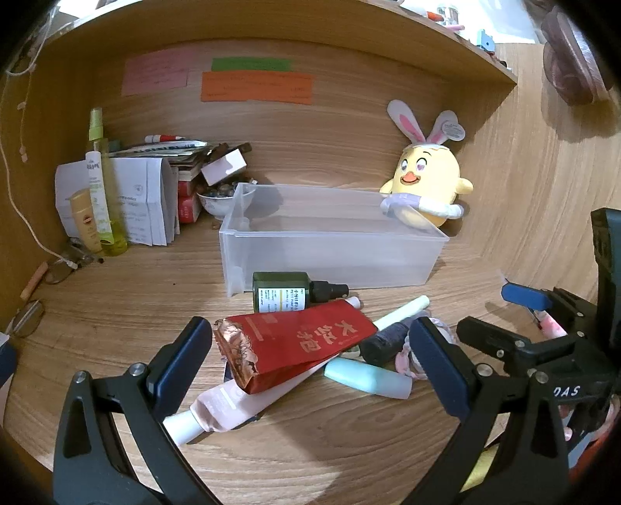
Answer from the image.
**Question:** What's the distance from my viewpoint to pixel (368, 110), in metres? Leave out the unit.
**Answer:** 0.423

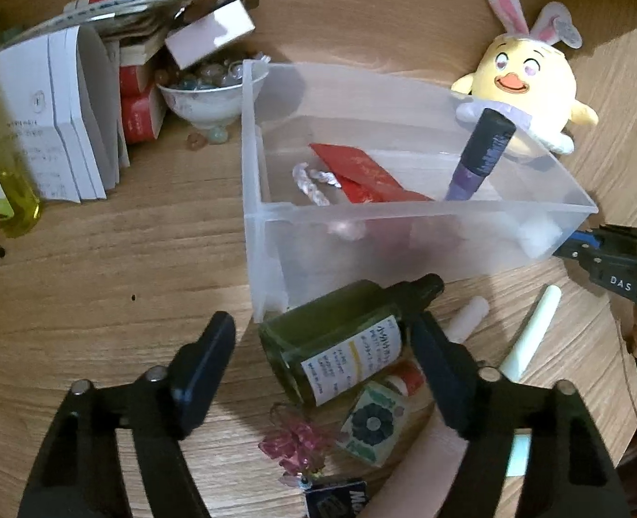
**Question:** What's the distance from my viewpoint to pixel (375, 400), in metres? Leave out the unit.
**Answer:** 0.116

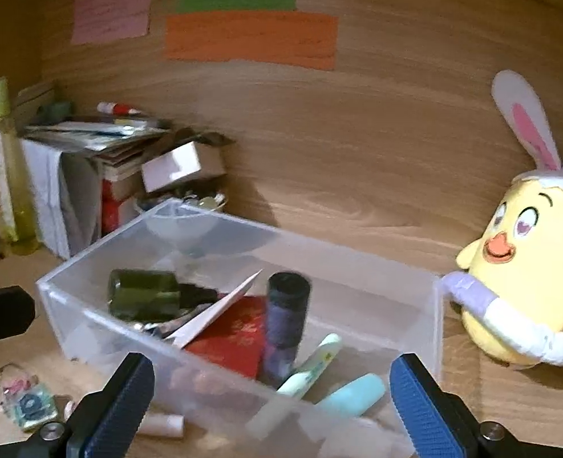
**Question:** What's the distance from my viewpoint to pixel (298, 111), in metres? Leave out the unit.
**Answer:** 0.379

